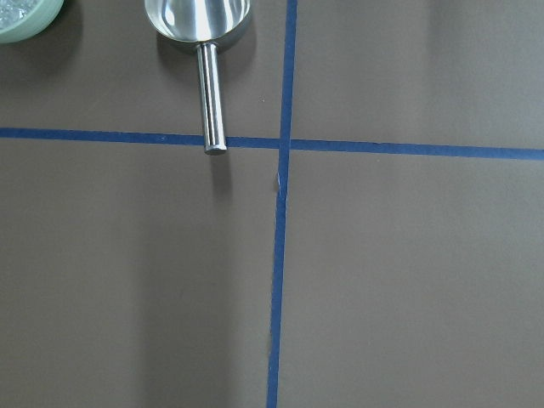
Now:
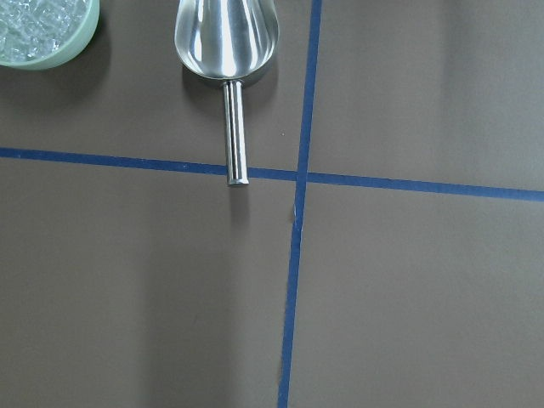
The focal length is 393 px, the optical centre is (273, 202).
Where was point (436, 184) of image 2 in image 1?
[424, 146]
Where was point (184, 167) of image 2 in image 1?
[163, 138]
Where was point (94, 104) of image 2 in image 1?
[68, 77]
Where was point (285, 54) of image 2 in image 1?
[263, 17]
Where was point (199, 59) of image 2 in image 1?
[171, 24]
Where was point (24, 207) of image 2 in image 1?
[1, 187]
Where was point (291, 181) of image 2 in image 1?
[273, 149]
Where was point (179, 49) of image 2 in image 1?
[150, 14]
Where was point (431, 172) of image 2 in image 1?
[419, 133]
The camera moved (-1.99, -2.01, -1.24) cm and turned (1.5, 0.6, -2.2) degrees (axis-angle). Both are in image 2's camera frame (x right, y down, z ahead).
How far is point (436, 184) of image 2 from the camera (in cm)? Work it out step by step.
In image 1: (424, 146)
Lens distortion: small
Without the rotation = (424, 146) rotated by (-1.5, -0.6, 2.2) degrees = (421, 162)
Shift in y = 162 - 184 = -22 px
Pixels from centre = 162 - 202 = -40 px
Depth = (focal length * move down - pixels from centre * move ahead) / shift = (393 * (-2.01) - (-40) * (-1.24)) / (-22) = (-789.93 - 49.6) / (-22) = -839.53 / (-22) = 38.2 cm
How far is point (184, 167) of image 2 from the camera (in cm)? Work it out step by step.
In image 1: (163, 138)
Lens distortion: small
Without the rotation = (163, 138) rotated by (-1.5, -0.6, 2.2) degrees = (161, 144)
Shift in x = 161 - 184 = -23 px
Pixels from centre = 161 - 273 = -112 px
Depth = (focal length * move right - pixels from centre * move ahead) / shift = (393 * (-1.99) - (-112) * (-1.24)) / (-23) = (-782.07 - 138.88) / (-23) = -920.95 / (-23) = 40.0 cm
